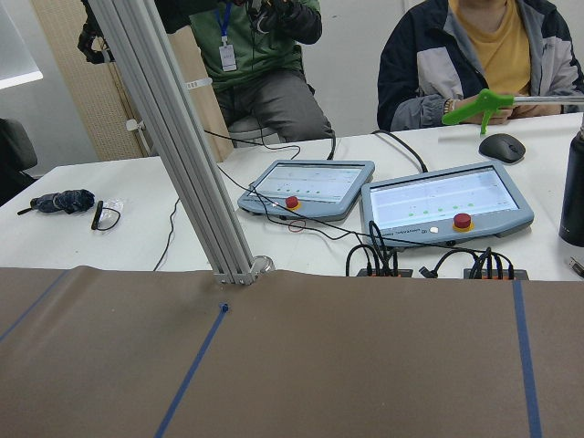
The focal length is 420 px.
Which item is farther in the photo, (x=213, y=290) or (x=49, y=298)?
(x=49, y=298)

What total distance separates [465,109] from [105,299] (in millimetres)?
906

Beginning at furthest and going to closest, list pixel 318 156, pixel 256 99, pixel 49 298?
pixel 256 99 > pixel 318 156 > pixel 49 298

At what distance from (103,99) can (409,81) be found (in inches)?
81.58

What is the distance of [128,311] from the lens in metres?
0.69

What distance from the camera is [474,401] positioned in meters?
0.44

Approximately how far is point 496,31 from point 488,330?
3.374 feet

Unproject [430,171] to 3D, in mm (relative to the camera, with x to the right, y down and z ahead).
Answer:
(324, -110, 996)

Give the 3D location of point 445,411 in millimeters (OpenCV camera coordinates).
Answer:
(158, 201, 435)

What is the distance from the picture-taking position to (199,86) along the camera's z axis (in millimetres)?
1237

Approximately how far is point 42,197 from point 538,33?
5.198 feet

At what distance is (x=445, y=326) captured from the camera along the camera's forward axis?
519 millimetres

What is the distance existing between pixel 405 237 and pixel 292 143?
637 millimetres

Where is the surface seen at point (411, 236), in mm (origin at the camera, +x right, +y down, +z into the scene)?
(219, 36, 783)

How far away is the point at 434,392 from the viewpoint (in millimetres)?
454

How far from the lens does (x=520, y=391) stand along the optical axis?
43.3cm

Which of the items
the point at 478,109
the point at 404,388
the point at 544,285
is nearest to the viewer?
the point at 404,388

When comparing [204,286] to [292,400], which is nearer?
[292,400]

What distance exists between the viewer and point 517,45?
1.20 m

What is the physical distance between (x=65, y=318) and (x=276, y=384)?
0.42 meters

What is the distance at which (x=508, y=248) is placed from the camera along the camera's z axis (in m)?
0.74

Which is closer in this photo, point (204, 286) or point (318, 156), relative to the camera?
point (204, 286)

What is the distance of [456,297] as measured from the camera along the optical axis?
21.64 inches
